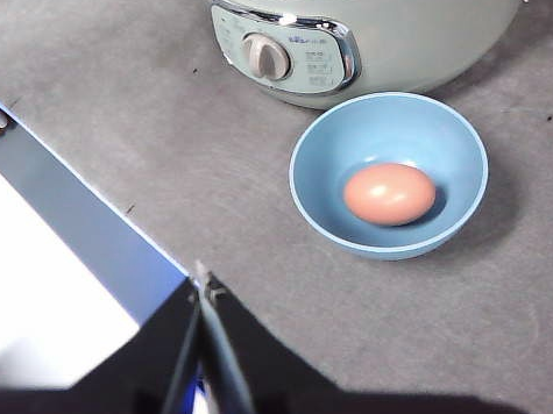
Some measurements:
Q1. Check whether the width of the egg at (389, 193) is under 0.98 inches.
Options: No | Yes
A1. No

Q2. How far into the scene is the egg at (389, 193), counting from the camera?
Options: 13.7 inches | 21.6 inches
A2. 13.7 inches

